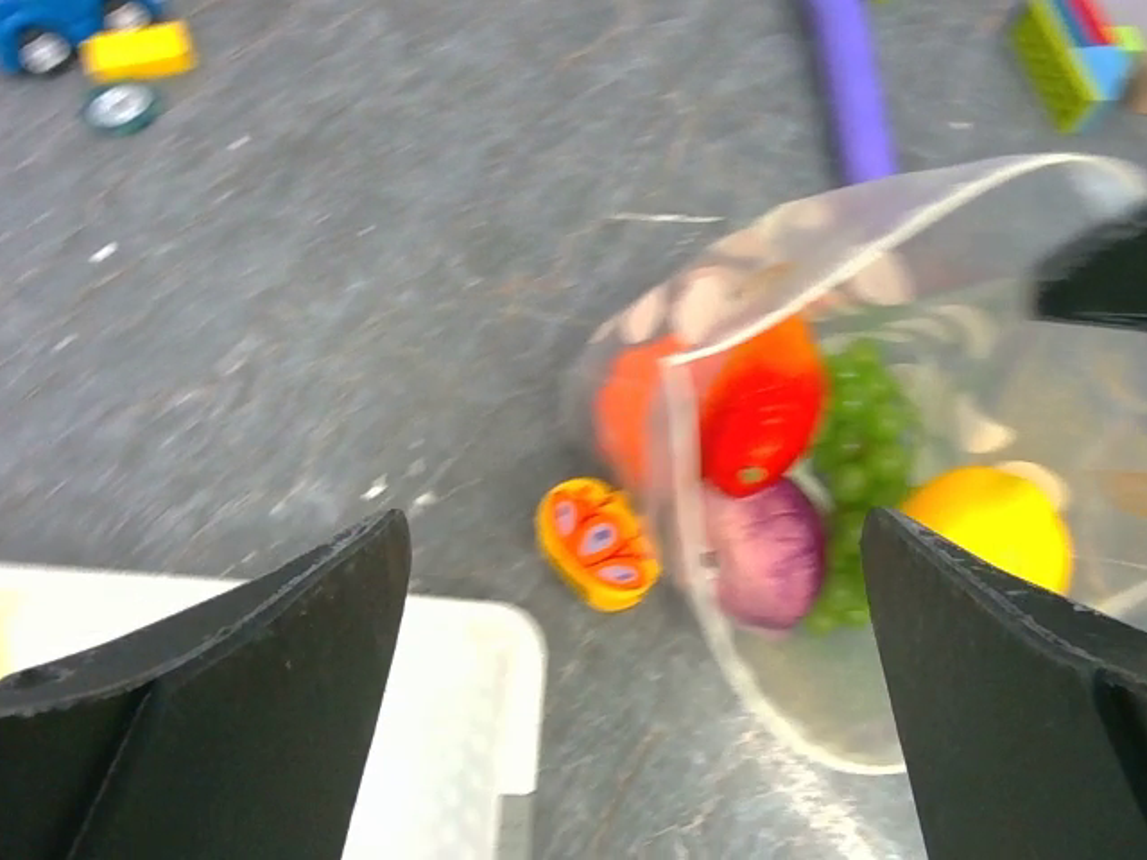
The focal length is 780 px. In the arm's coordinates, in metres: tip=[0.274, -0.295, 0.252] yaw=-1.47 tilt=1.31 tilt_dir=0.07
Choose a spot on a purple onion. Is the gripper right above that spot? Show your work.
Purple onion: at (764, 527)
Going straight down, the gripper lands at: (582, 682)
Gap right in the picture ≈ 0.071 m
Gap up in the picture ≈ 0.052 m
Picture right, in the arm's axes = (cos(yaw), sin(yaw)) = (cos(-1.47), sin(-1.47)) = (0.101, -0.995)
Picture up, in the arm's axes = (-sin(yaw), cos(yaw)) = (0.995, 0.101)
Move = gap right × picture right + gap up × picture up = 0.071 × (0.101, -0.995) + 0.052 × (0.995, 0.101) = (0.059, -0.065) m
Goal = tip + move = (0.274, -0.295) + (0.059, -0.065) = (0.333, -0.360) m
Length of the move = √(0.059² + (-0.065)²) = 0.088 m
Lined up (within 0.02 m)? 0.088 ≥ 0.02, so no
